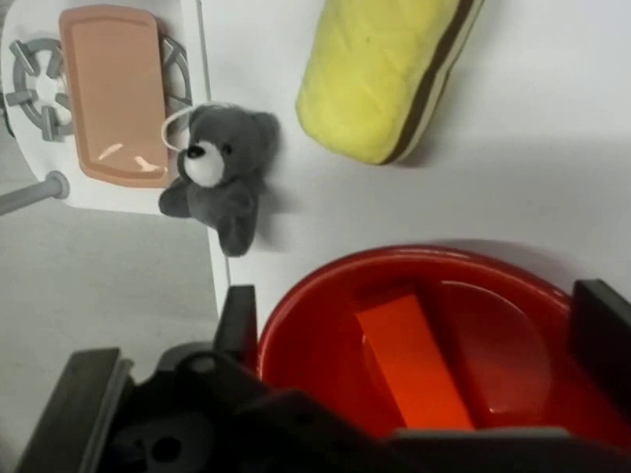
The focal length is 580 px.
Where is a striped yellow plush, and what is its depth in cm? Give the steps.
Pixel: (401, 6)
Opposite edges: (317, 28), (450, 68)
Size in pixels = sqrt((450 - 317)^2 + (68 - 28)^2) = 139 px
Actual size ≈ 4.8 cm
Distance = focal length * actual size / size in pixels = 580 * 4.8 / 139 = 20.0 cm
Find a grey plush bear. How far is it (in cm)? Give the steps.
Pixel: (212, 195)
Opposite edges: (205, 224), (233, 107)
Size in pixels = sqrt((233 - 205)^2 + (224 - 107)^2) = 120 px
Actual size ≈ 5.4 cm
Distance = focal length * actual size / size in pixels = 580 * 5.4 / 120 = 26.1 cm
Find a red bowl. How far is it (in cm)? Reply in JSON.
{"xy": [523, 386], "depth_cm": 26.0}
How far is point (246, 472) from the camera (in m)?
0.096
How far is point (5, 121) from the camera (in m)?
1.416
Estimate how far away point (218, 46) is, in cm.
26.7
